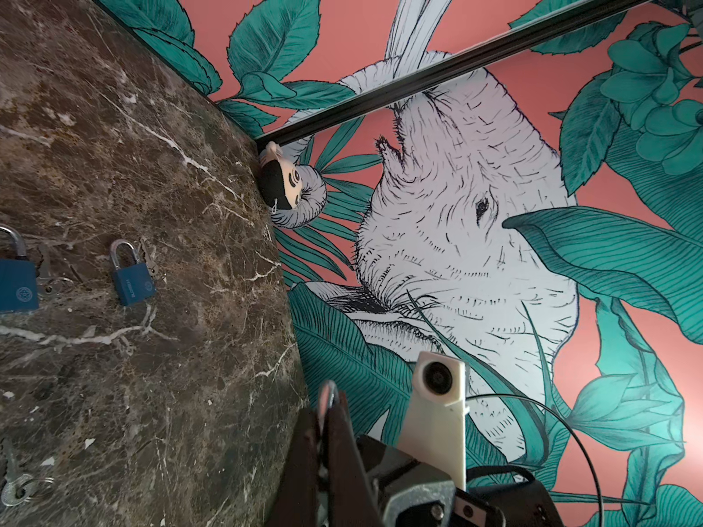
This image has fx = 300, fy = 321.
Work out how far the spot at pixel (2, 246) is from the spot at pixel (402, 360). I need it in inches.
26.7 inches

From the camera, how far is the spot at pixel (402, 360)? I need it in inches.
28.2 inches

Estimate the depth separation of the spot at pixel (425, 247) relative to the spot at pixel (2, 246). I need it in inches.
20.4 inches

